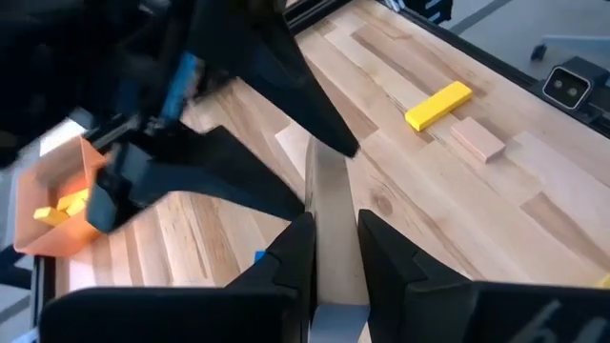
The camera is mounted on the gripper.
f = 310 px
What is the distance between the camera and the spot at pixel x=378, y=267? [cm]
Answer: Somewhere near 7.4 centimeters.
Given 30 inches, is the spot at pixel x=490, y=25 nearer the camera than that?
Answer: No
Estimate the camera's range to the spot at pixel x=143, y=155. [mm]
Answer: The camera is 139 millimeters from the spot at pixel x=143, y=155.
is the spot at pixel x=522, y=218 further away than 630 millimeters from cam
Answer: No
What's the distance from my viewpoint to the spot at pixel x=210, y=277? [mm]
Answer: 405 millimeters or so.
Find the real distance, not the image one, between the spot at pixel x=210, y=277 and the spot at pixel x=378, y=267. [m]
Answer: Just about 0.379 meters.
